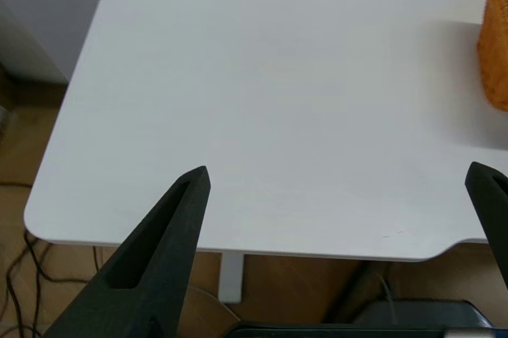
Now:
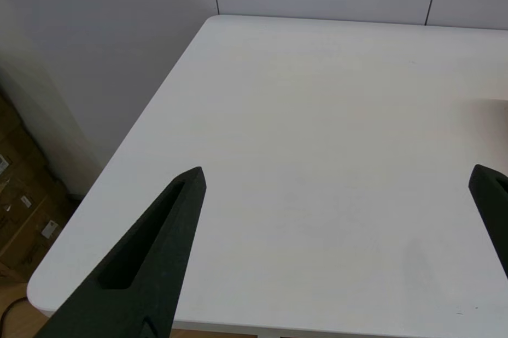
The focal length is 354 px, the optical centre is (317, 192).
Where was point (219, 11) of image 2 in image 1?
out of view
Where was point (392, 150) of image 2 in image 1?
[350, 81]
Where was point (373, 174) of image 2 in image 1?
[330, 107]
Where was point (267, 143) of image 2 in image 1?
[230, 69]
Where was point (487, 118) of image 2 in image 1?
[444, 45]
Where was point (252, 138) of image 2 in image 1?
[215, 63]
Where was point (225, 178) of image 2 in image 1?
[192, 110]
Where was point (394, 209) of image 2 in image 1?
[346, 144]
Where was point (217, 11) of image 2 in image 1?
out of view
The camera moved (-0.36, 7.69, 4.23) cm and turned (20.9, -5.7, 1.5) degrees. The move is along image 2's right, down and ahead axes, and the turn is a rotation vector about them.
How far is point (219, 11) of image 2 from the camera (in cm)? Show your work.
In image 1: out of view, so can't triangulate
Depth by eye ~ 68.5 cm
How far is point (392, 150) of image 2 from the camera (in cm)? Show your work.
In image 1: (350, 81)
Lens distortion: small
Corrected for the turn = (350, 81) rotated by (-20.9, 5.7, -1.5) degrees = (383, 212)
Parallax in y = 212 - 150 = 62 px
Pixels from centre = 212 - 192 = 20 px
Depth = (focal length * move down - pixels from centre * move ahead) / parallax = (354 * 7.69 - 20 * 4.23) / 62 = (2722.26 - 84.6) / 62 = 2637.66 / 62 = 42.5 cm
